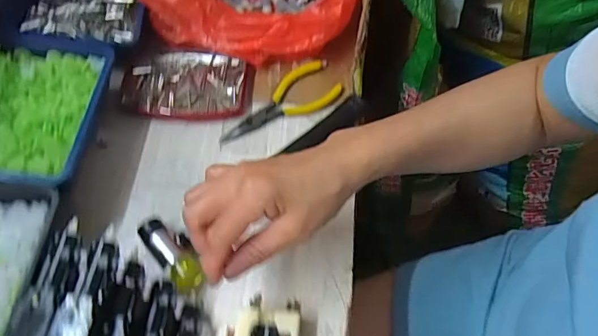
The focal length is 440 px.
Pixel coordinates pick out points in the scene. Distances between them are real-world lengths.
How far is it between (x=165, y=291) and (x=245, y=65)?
235 mm

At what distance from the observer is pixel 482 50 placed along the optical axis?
0.58m

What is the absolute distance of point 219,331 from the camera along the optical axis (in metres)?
0.34

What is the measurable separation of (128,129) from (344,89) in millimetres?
214

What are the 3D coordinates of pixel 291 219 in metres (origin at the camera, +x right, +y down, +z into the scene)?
(-0.004, 0.032, 0.268)

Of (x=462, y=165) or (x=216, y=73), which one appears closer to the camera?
(x=462, y=165)

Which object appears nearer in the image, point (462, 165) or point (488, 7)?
point (462, 165)

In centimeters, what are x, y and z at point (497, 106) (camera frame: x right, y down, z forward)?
(14.8, -4.6, 32.8)

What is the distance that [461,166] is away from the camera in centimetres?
35.8

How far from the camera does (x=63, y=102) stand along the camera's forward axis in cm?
39.3

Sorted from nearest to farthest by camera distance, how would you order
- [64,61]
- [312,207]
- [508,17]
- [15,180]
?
[312,207] < [15,180] < [64,61] < [508,17]

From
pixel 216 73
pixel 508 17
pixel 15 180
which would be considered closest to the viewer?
pixel 15 180

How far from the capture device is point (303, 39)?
42.7 cm

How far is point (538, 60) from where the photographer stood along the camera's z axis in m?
0.35

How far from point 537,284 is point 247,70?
0.32 m

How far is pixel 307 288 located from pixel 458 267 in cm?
19.6

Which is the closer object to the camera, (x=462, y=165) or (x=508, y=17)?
(x=462, y=165)

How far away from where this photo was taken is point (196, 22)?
0.42m

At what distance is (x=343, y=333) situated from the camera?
333 millimetres

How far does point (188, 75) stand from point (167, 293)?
23.4 cm

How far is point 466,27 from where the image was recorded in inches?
22.05

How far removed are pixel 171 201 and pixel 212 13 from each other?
18.2 centimetres

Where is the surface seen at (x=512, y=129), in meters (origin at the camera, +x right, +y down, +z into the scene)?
(0.164, -0.029, 0.337)
